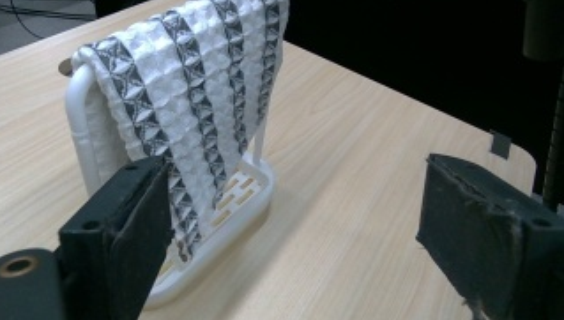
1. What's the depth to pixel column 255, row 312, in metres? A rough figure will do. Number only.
0.28
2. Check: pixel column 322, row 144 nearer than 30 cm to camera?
no
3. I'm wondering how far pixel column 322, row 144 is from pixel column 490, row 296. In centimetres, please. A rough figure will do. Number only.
36
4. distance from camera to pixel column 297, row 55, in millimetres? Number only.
553
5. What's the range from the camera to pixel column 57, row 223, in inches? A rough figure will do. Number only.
12
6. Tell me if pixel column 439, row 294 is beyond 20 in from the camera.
no
